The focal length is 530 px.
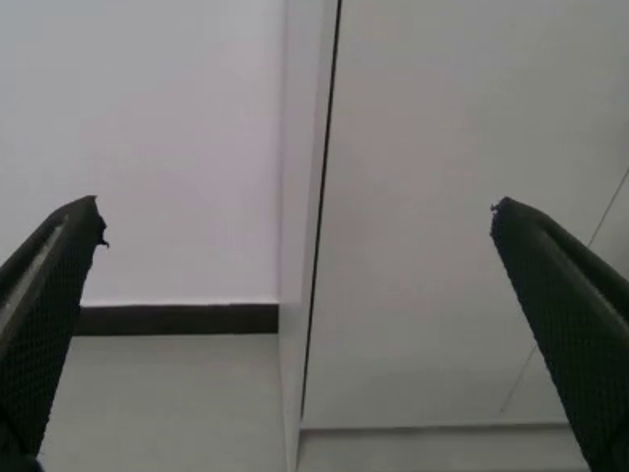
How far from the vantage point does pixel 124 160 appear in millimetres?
611

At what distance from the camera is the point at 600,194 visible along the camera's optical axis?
0.415 metres

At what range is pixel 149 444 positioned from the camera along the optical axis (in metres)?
0.674

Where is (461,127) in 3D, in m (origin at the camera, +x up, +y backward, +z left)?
(0.072, -0.358, -0.096)

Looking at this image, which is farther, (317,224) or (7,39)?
(7,39)

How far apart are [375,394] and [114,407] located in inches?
14.85

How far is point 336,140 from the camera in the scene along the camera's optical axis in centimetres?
34.7

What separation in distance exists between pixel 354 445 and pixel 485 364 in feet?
0.808

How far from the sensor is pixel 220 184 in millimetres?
648

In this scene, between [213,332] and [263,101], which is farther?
[213,332]

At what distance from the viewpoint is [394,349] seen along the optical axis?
50.8 cm

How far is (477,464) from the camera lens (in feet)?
2.335

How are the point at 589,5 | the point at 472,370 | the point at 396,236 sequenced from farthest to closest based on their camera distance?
1. the point at 472,370
2. the point at 396,236
3. the point at 589,5

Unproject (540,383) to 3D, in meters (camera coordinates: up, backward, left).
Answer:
(-0.156, -0.583, -0.238)

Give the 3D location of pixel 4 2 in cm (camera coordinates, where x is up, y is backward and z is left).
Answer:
(23.5, -48.9, 31.1)

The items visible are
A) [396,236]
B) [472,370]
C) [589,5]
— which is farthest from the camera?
[472,370]

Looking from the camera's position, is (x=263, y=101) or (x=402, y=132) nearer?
(x=402, y=132)

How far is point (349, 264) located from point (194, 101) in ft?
0.936

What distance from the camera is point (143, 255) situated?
0.702 m

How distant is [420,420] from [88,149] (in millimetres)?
494

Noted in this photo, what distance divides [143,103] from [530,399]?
546 millimetres

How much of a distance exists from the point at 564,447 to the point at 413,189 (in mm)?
542

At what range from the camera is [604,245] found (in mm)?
448
